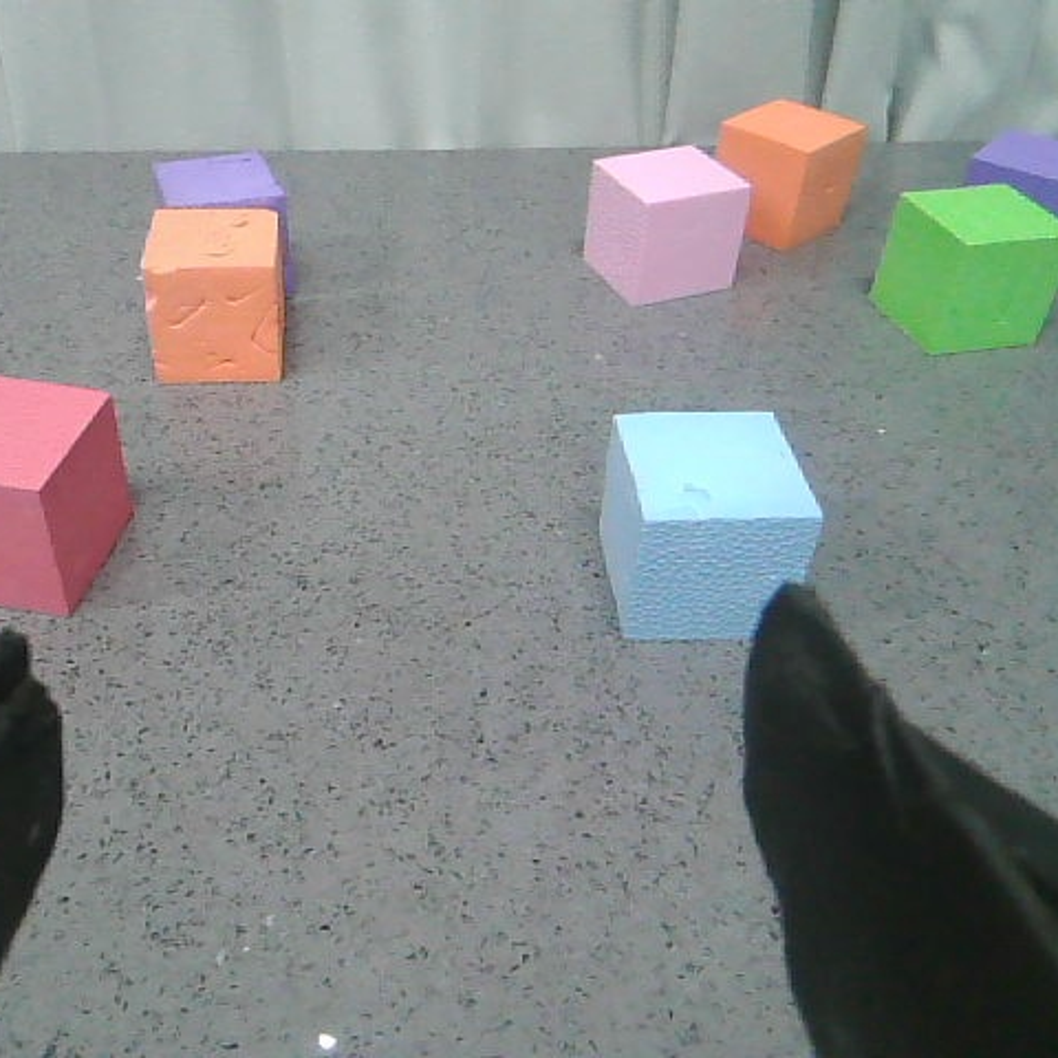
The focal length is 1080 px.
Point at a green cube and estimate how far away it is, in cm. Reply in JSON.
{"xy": [973, 265], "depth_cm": 51.7}
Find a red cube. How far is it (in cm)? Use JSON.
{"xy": [3, 483], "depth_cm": 36.2}
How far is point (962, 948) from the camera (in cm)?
7.4
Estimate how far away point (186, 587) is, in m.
0.41
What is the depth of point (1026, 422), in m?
0.50
